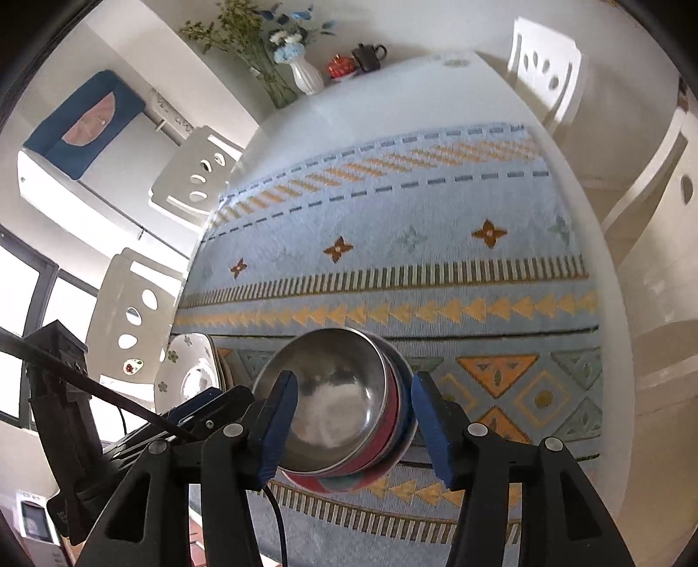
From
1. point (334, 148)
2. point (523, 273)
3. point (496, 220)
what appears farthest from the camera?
point (334, 148)

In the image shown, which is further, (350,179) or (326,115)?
(326,115)

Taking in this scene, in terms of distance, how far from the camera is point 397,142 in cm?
40.7

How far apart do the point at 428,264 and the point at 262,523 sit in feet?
1.279

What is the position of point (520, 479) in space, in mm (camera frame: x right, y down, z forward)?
(53, 54, 60)

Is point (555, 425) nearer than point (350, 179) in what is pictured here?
Yes

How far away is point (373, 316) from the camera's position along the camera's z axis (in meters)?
0.304

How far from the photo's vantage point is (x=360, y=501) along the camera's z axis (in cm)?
22.8

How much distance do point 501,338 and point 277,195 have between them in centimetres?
46.1

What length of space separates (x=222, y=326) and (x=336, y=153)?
0.384m

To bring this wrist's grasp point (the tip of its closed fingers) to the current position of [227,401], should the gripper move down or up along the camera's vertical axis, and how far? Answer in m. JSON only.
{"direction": "down", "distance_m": 0.020}

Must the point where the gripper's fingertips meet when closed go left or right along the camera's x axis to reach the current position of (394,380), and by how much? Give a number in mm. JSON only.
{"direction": "right", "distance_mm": 29}

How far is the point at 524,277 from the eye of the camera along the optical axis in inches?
9.66

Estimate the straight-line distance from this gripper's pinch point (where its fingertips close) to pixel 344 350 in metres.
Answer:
0.079

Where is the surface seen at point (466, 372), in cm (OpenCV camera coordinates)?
(11.0, 6.0, 24.0)

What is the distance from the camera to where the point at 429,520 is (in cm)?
19.4

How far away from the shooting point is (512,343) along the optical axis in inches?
9.01

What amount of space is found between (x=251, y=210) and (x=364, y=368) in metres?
0.441

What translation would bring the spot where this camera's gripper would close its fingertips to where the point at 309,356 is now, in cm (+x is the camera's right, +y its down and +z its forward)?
(-3.6, 0.2, 8.8)

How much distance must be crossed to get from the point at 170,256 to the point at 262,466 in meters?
1.267

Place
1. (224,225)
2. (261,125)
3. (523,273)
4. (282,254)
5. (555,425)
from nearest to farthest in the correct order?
(555,425), (523,273), (282,254), (224,225), (261,125)

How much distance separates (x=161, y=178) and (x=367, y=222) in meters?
0.631

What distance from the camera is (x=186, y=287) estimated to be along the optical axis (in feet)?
1.669

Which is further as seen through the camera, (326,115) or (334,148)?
(326,115)

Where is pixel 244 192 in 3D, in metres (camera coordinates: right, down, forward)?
(-0.253, -0.274, 0.554)

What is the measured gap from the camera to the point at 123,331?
1.542ft

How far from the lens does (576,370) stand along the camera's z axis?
0.189m
